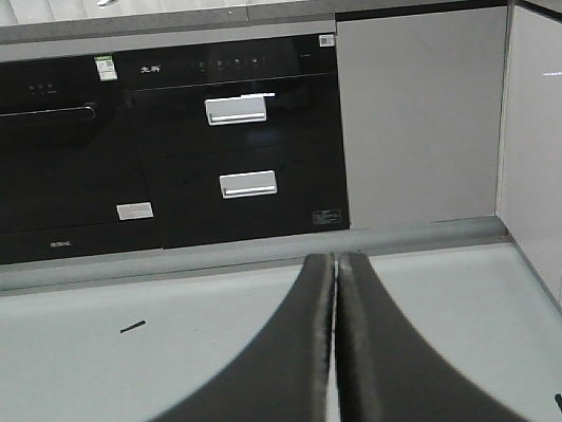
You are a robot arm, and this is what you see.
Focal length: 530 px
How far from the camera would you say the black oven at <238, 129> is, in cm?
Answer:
152.0 centimeters
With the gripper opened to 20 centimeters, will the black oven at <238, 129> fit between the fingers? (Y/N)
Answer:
N
